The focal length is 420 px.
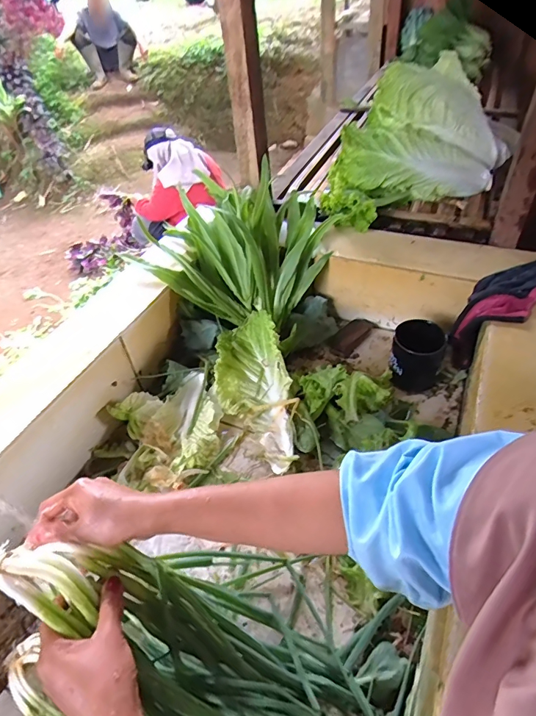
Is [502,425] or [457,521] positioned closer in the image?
[457,521]

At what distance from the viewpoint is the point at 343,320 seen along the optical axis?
824 mm

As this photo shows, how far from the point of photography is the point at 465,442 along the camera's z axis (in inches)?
12.60

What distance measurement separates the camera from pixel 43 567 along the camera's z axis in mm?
354

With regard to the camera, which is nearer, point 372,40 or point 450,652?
point 450,652

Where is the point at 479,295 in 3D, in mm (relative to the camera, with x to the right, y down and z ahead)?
(309, -92, 620)

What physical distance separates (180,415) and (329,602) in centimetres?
33.7

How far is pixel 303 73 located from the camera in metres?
2.42

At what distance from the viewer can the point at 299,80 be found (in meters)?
2.47

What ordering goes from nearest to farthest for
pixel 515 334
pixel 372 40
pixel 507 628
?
pixel 507 628 → pixel 515 334 → pixel 372 40

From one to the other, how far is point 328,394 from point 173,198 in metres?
1.63

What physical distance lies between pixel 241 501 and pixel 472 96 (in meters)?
0.76

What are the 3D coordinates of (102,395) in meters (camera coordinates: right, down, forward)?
(-0.250, 0.057, 0.642)

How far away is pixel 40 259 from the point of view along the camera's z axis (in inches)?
95.63

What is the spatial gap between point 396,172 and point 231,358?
442 mm

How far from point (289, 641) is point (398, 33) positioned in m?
1.63

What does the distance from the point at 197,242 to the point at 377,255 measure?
31.0 cm

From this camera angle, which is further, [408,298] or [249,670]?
[408,298]

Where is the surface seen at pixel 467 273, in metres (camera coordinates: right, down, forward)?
(0.309, -0.132, 0.659)

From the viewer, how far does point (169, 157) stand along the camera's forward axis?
1.93 metres

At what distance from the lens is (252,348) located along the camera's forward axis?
0.73 metres

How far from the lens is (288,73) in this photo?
97.34 inches

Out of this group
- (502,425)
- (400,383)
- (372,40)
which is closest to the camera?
(502,425)
